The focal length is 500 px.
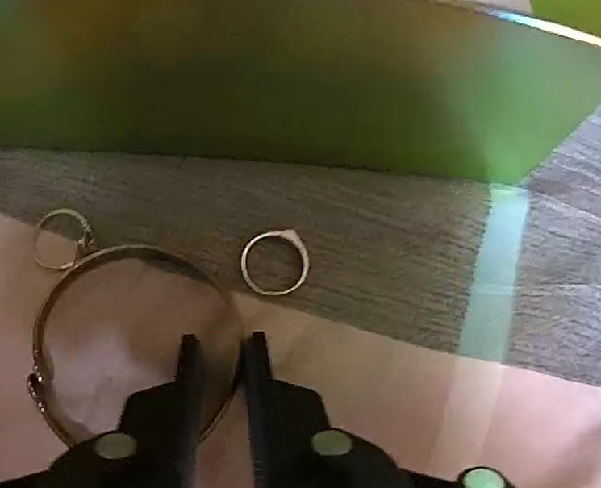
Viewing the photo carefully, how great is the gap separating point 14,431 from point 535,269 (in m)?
0.163

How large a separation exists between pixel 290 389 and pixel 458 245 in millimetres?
75

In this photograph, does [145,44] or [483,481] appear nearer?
[483,481]

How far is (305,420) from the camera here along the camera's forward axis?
91 mm

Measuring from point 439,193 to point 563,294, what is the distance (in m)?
0.054

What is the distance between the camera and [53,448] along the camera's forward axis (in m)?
0.112

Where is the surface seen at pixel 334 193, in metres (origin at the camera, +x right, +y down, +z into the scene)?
(0.010, -0.015, 0.147)

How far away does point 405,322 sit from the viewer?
13.8 centimetres

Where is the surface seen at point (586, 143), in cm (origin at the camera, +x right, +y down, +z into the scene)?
(11.4, -3.7, 17.0)

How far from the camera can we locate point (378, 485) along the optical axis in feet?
0.239

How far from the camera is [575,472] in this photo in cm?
13.0

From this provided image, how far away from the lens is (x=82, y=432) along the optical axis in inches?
4.53

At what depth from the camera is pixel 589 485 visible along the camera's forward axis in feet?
0.422

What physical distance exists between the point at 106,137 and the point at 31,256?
0.041 metres

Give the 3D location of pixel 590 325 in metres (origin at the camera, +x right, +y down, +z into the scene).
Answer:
(0.099, 0.028, 0.146)

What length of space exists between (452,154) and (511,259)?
39 mm

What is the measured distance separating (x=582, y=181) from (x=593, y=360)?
0.210 ft

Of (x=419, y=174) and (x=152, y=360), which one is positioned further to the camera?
(x=419, y=174)

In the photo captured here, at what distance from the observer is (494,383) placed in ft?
0.444

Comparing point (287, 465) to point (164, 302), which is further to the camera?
point (164, 302)

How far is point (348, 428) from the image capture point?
126mm

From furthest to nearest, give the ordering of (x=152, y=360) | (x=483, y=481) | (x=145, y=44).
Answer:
1. (x=152, y=360)
2. (x=145, y=44)
3. (x=483, y=481)

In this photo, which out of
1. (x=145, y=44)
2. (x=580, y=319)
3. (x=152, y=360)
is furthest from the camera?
(x=580, y=319)
